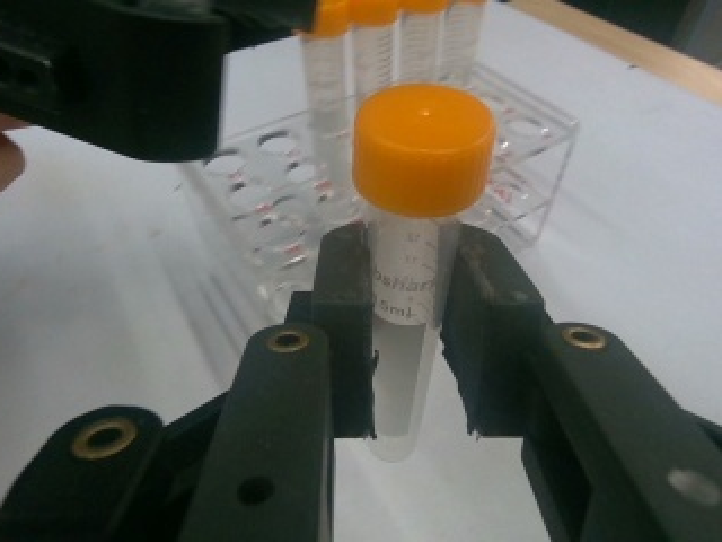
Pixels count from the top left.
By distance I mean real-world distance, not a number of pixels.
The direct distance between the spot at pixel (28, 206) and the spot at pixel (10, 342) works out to 9.8 cm.
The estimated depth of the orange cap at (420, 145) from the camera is 6.6 cm.
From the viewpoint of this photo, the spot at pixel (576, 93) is 36.6 cm away.
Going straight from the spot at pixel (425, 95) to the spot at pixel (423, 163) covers 1.4 cm.
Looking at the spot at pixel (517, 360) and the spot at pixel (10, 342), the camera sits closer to the spot at pixel (517, 360).
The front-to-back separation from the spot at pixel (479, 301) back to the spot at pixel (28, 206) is 20.8 cm.
